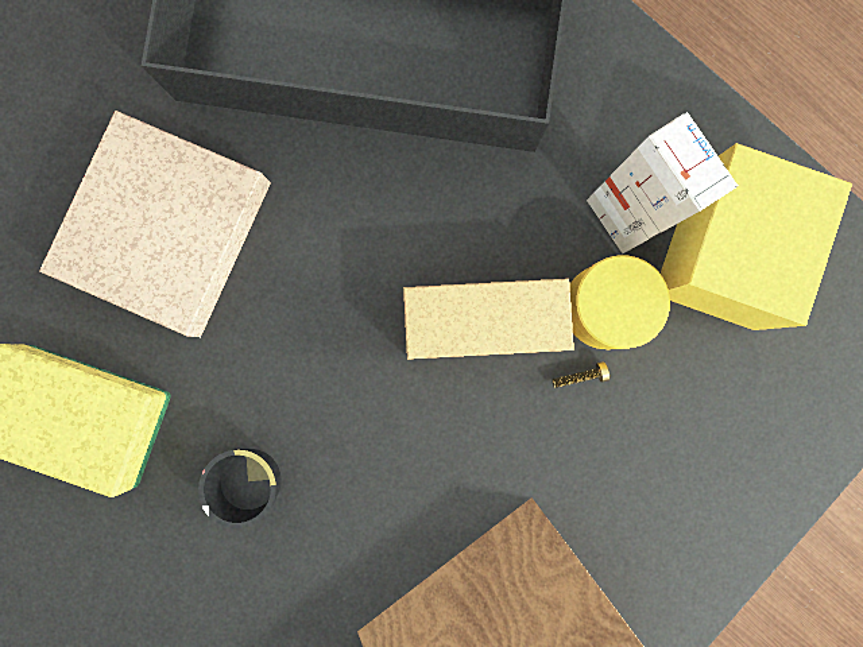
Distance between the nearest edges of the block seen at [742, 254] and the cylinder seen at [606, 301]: 4 millimeters
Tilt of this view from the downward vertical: 3°
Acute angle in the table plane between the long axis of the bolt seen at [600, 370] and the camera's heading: 79°
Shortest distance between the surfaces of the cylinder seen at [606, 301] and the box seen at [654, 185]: 8 millimeters
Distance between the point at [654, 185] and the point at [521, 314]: 93 millimeters
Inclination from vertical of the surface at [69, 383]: 90°
